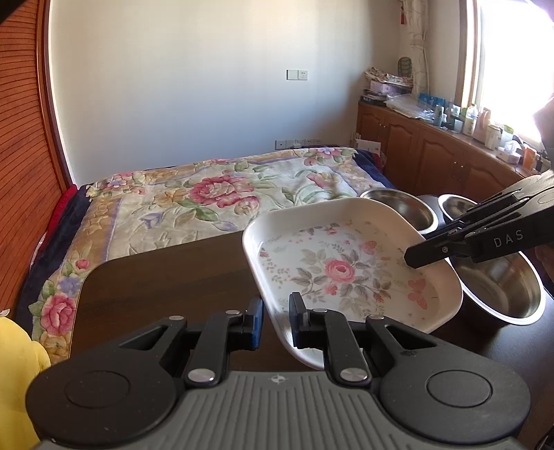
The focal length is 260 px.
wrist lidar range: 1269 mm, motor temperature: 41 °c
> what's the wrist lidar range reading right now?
the wrist lidar range reads 1269 mm.
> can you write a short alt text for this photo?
a black robotic hand holds a shallow floral dish over a dark table partly covered with a flowery cloth.
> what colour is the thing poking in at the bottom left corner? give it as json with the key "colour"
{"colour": "yellow"}
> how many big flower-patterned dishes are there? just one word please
one
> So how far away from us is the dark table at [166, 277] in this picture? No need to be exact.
30cm from the camera.
